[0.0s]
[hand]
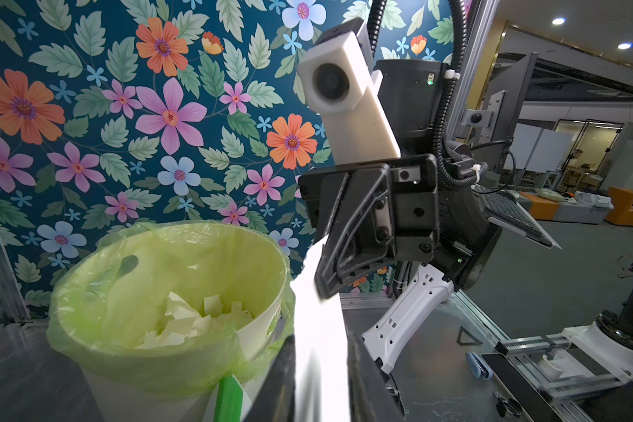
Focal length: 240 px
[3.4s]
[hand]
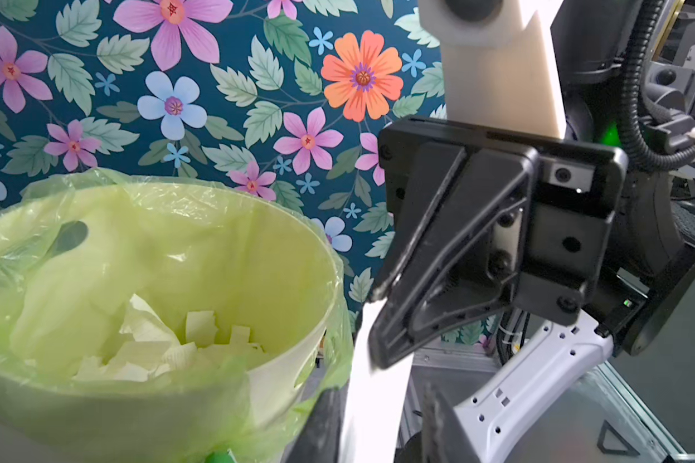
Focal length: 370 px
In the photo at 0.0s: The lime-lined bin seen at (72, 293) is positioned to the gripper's left.
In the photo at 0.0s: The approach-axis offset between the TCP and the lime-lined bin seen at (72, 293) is 133 mm.
